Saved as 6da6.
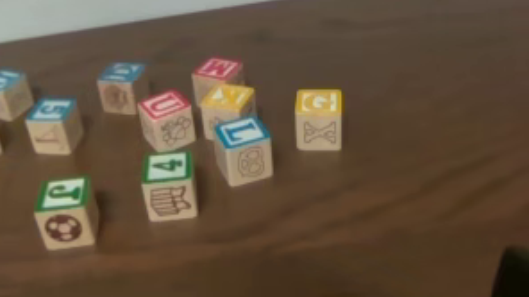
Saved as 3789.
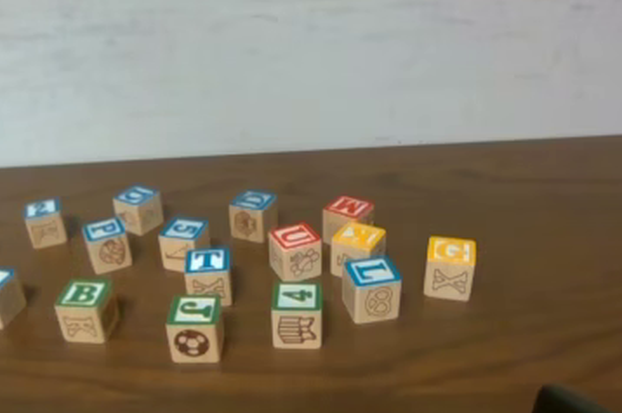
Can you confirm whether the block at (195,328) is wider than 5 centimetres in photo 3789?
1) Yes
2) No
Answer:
2
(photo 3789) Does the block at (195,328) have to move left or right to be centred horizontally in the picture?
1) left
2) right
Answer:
2
